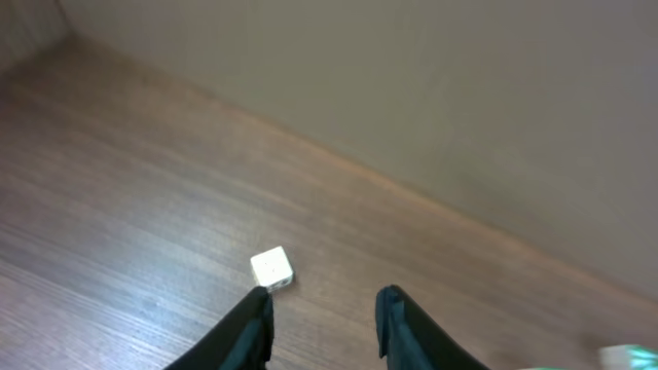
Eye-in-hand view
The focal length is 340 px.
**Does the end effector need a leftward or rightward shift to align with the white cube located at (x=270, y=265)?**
Left.

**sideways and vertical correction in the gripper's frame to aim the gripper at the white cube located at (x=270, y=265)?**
Left by 5.4 centimetres and down by 12.9 centimetres.

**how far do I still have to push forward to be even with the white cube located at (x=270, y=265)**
17.3 centimetres.

